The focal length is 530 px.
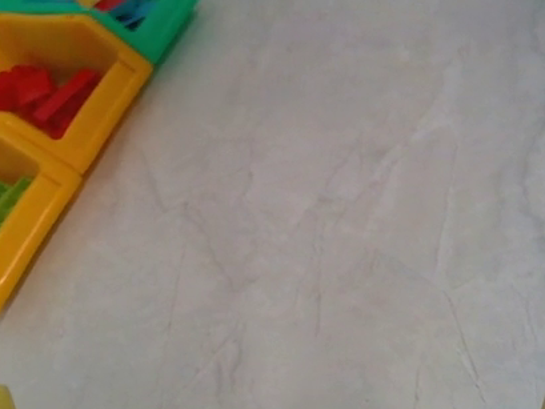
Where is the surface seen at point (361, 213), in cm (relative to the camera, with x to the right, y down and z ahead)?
(6.1, 0.6, 35.6)

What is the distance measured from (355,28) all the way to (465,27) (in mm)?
93

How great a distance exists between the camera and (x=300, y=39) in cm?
47.4

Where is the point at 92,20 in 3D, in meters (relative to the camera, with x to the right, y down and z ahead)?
(-0.149, -0.152, 0.434)

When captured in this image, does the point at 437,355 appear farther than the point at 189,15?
No

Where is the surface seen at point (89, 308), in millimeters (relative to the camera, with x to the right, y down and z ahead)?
(-129, 73, 366)

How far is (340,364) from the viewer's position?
11.91 inches

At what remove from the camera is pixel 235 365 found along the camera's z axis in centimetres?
31.7

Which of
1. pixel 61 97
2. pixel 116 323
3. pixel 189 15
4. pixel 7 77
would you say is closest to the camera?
pixel 116 323

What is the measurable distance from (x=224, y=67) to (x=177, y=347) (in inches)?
10.24

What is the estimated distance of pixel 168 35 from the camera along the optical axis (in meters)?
0.47

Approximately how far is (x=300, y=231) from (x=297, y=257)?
0.068 ft

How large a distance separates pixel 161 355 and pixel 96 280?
8.4 cm

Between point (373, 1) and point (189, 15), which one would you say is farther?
point (189, 15)

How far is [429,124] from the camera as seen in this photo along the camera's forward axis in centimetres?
38.5

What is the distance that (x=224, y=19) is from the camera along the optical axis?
0.52 m

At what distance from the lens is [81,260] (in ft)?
1.28

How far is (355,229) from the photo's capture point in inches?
13.79

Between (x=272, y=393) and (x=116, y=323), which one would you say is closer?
(x=272, y=393)

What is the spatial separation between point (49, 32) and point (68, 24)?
29 mm

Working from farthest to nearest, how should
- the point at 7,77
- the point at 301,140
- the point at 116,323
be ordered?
the point at 7,77, the point at 301,140, the point at 116,323

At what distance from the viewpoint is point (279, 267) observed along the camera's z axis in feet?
1.14

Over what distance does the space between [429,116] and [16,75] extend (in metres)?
0.38
